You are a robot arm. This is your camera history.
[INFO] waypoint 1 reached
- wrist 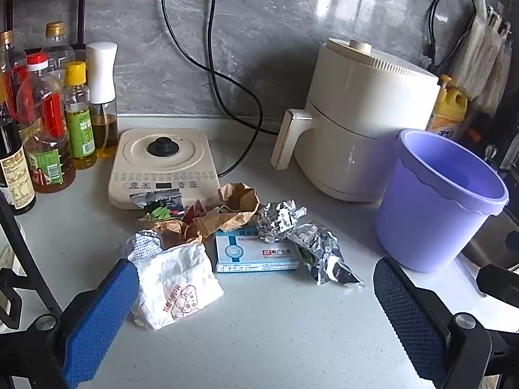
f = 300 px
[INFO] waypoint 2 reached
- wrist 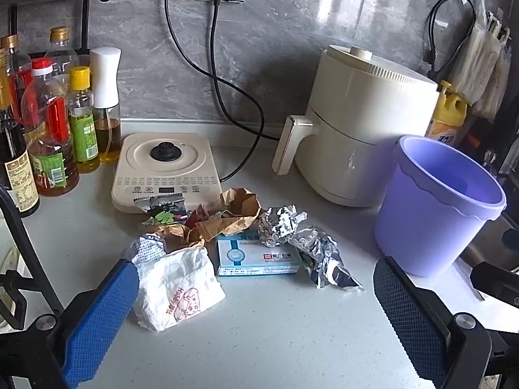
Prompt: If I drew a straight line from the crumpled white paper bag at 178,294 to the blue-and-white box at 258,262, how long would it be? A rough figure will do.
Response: about 11cm

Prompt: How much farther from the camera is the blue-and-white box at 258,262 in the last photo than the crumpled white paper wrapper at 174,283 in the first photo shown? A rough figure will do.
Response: 7cm

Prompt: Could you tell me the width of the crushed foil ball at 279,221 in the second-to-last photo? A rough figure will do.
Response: about 5cm

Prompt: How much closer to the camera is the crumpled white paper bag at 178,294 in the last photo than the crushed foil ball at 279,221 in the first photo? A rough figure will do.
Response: 7cm

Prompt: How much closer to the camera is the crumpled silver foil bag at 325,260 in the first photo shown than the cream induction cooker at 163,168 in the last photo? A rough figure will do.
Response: 14cm

